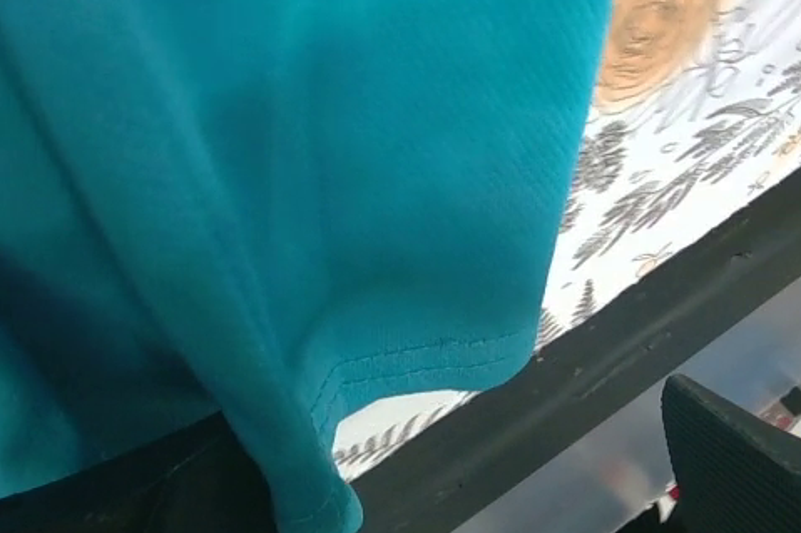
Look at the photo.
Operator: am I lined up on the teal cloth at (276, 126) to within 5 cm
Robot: No.
